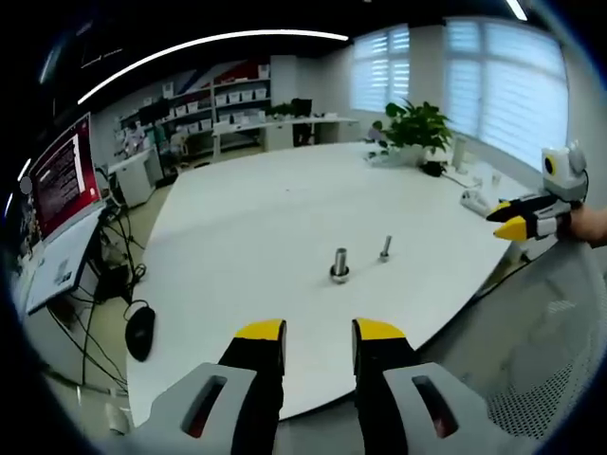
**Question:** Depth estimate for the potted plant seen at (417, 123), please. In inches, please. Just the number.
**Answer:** 30.5

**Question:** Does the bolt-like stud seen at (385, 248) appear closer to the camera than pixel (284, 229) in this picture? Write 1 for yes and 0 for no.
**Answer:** 1

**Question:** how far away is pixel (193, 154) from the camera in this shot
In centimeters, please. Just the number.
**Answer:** 392.1

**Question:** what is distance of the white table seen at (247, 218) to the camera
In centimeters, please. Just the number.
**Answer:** 53.6

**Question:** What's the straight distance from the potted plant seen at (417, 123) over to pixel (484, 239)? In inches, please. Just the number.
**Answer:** 24.9

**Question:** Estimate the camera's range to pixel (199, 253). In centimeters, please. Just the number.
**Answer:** 41.9

